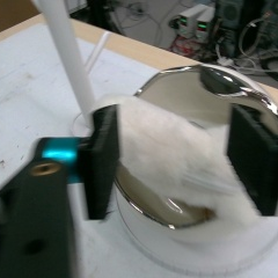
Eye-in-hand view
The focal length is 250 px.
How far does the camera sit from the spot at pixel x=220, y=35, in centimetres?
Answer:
143.3 centimetres or so.
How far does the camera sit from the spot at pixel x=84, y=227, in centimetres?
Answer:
23.7 centimetres or so.
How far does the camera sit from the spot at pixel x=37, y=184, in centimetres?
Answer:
6.7 centimetres or so.
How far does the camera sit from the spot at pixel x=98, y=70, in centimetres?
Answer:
40.7 centimetres or so.
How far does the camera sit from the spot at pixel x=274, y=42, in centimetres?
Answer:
142.0 centimetres or so.
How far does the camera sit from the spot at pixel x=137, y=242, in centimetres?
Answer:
21.2 centimetres or so.
